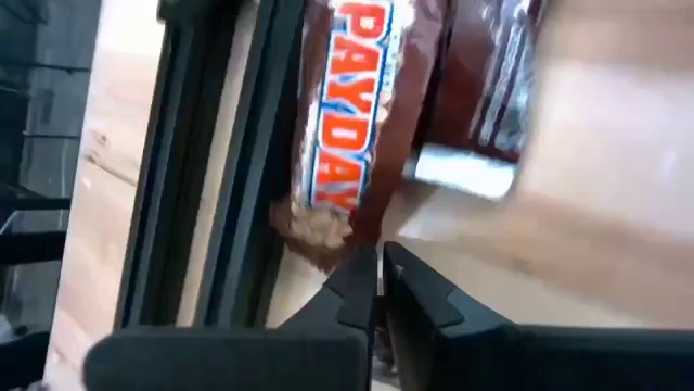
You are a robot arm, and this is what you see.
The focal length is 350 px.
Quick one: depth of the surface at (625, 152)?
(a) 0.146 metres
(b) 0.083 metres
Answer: b
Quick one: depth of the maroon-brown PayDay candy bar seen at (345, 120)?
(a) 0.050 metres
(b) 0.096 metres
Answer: b
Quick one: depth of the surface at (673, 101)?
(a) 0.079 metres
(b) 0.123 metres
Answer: a
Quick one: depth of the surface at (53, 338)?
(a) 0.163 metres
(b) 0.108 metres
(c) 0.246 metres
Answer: c
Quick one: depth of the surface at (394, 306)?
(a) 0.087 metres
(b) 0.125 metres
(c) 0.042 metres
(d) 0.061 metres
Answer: a
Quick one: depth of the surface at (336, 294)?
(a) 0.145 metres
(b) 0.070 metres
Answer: b
